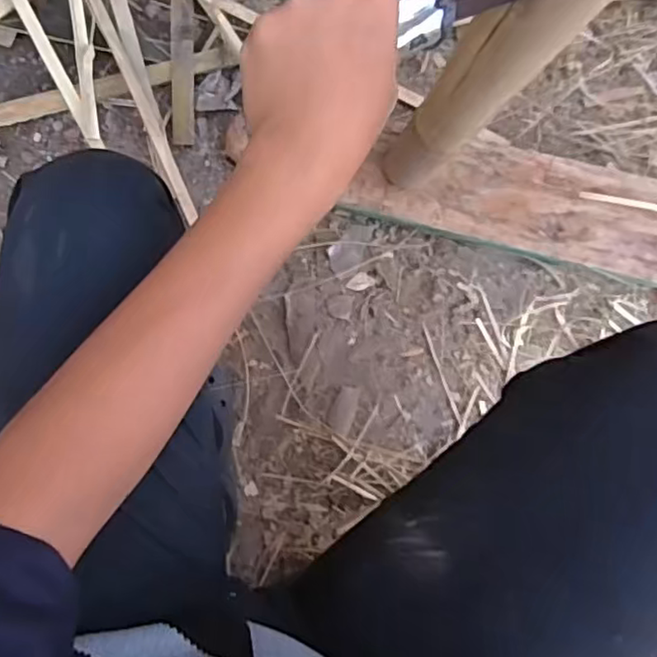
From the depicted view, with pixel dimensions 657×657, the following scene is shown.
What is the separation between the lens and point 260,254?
300mm

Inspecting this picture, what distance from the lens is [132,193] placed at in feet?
1.138

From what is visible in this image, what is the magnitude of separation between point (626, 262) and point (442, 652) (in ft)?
1.657

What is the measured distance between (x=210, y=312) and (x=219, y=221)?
4.6 centimetres

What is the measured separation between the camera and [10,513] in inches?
10.06

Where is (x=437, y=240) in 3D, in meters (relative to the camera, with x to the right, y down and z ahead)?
(0.121, -0.111, 0.792)

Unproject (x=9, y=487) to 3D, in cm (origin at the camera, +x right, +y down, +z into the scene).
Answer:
(-15.1, 7.5, 26.1)

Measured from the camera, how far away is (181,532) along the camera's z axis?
1.374 feet

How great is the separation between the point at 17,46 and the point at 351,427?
0.648 m

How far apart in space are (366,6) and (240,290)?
159mm

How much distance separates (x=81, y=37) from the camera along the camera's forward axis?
0.648 meters

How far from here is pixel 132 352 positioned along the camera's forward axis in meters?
0.285

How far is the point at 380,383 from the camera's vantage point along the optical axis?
29.93 inches

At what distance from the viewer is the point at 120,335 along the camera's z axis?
0.289m

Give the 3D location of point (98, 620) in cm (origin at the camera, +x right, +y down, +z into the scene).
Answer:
(-15.1, 18.9, 37.6)

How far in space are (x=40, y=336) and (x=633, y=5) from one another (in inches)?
32.28

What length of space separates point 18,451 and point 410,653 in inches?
11.22

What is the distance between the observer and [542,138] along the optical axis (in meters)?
0.811
